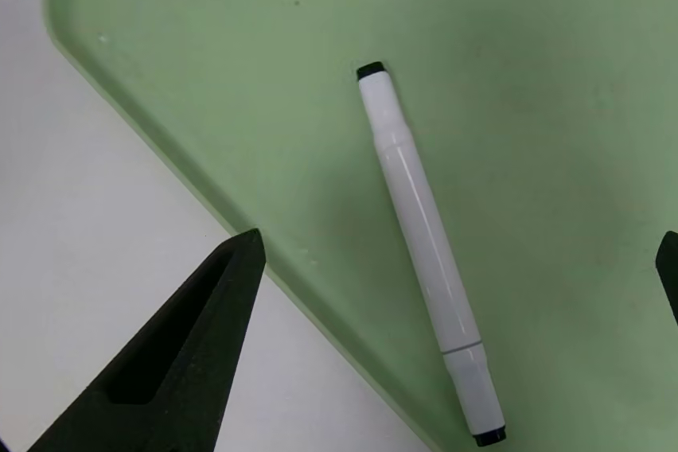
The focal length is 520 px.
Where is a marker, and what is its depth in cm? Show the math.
Pixel: (430, 253)
Endpoints: (367, 65), (493, 441)
Span in pixels = sqrt((493 - 367)**2 + (441 - 65)**2) = 397 px
Real span ~ 15.3 cm
Distance = focal length * real span / span in pixels = 520 * 15.3 / 397 = 20.0 cm
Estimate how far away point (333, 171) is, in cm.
21.4
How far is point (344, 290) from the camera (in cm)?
21.1
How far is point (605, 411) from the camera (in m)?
0.198
